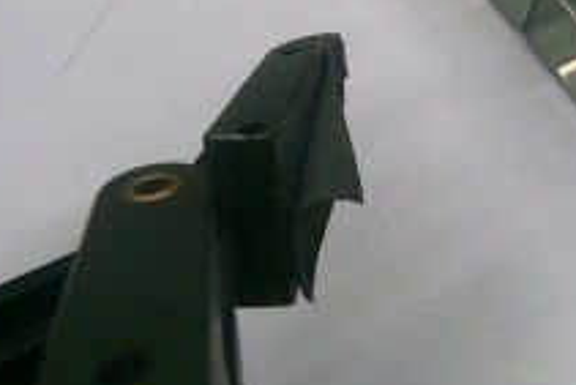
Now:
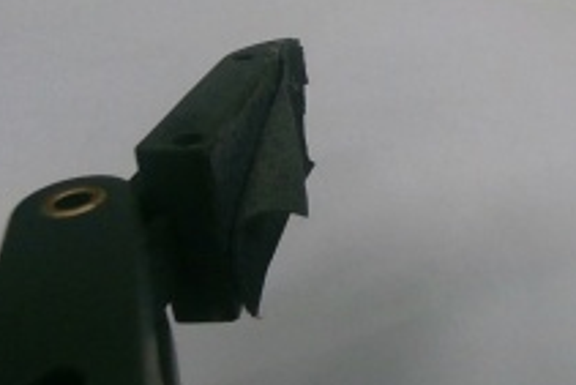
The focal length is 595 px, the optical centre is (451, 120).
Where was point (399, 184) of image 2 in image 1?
out of view
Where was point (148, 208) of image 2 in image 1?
on the gripper
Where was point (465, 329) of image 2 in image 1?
out of view
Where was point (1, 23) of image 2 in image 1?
out of view
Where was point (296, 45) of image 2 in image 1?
on the gripper
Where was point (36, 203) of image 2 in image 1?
on the gripper
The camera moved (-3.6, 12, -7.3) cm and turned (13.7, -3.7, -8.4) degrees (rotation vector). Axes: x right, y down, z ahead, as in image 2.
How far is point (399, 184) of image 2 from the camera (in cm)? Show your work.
Same point in image 1: out of view, so can't triangulate
Depth ~ 15.5 cm
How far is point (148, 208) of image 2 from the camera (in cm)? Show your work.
Same point in image 1: it moves with the camera, so can't triangulate
Depth ~ 7.5 cm
